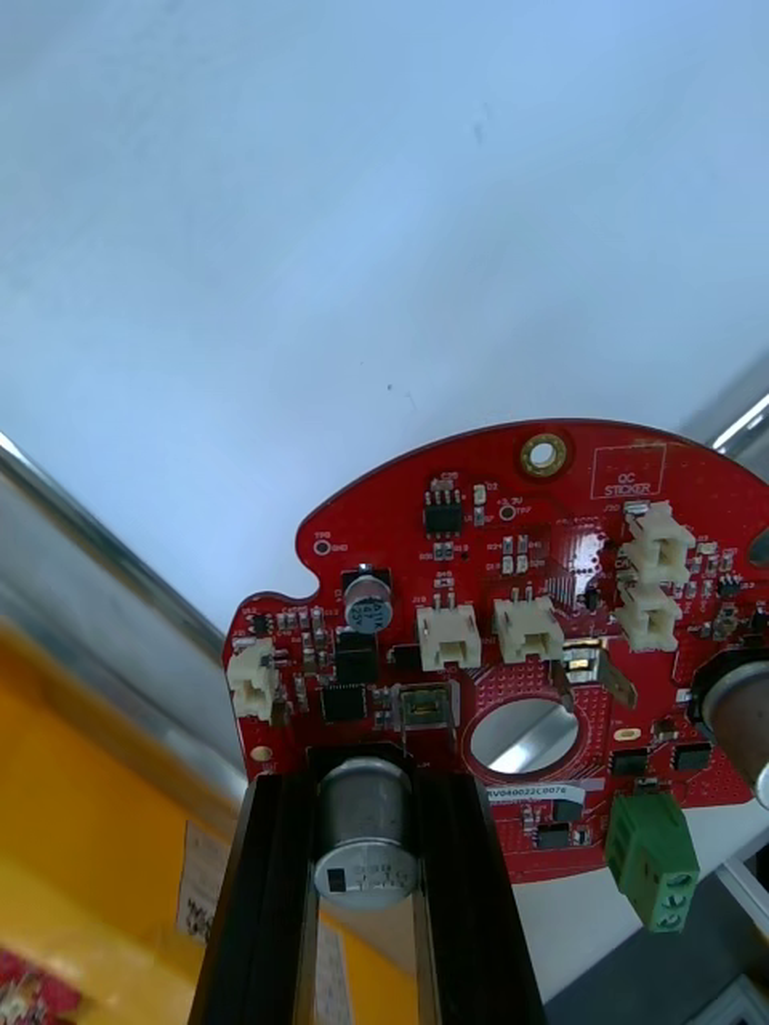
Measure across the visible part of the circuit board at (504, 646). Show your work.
Real size ~ 8.0 cm
Edges: (235, 619), (700, 666)
Size in the image = sqrt((700 - 235)**2 + (666 - 619)**2) = 467 px
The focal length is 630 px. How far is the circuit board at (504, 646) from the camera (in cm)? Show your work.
Depth = focal length * real size / size in the image = 630 * 8.0 / 467 = 10.8 cm
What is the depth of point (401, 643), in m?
0.105
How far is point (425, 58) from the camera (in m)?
0.151
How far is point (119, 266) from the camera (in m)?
0.152
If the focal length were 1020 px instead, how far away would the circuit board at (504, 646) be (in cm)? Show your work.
Depth = focal length * real size / size in the image = 1020 * 8.0 / 467 = 17.5 cm
